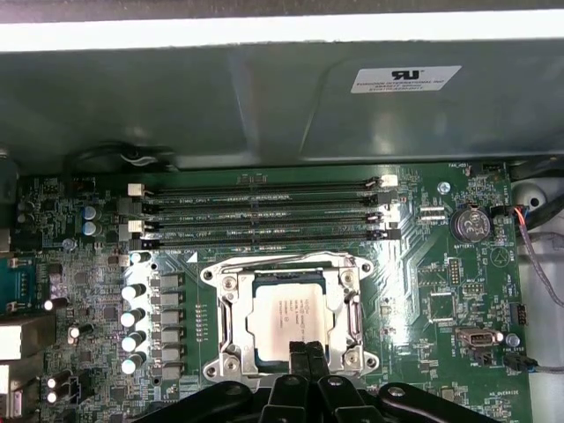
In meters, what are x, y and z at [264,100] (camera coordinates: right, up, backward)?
(-0.006, 0.041, -0.123)

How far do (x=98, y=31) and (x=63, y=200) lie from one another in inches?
6.93

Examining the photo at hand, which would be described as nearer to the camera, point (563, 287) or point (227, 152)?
point (227, 152)

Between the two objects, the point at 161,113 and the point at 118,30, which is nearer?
the point at 118,30

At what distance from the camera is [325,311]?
201 mm

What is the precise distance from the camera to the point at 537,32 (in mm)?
67

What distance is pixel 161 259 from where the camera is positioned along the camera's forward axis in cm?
20.7

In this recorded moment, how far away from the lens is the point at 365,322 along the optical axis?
0.208m

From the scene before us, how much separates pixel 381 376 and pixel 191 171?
0.550 feet

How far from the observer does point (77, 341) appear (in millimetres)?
201

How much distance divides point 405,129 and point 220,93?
8.8 cm

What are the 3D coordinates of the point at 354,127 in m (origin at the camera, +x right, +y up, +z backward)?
(0.033, 0.039, -0.154)

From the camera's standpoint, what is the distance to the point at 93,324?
0.666 ft

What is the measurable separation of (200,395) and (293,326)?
104 millimetres

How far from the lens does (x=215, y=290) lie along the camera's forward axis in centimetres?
20.6

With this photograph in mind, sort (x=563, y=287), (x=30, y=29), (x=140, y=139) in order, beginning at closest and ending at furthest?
(x=30, y=29), (x=140, y=139), (x=563, y=287)

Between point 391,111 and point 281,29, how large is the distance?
0.084m

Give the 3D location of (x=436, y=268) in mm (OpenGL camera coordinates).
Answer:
(95, -32, -212)

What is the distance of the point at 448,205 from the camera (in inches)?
8.51

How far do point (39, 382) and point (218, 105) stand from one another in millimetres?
192

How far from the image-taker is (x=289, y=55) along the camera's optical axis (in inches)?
3.64

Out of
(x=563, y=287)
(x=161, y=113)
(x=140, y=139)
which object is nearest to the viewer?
(x=161, y=113)

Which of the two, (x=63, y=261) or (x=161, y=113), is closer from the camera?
(x=161, y=113)
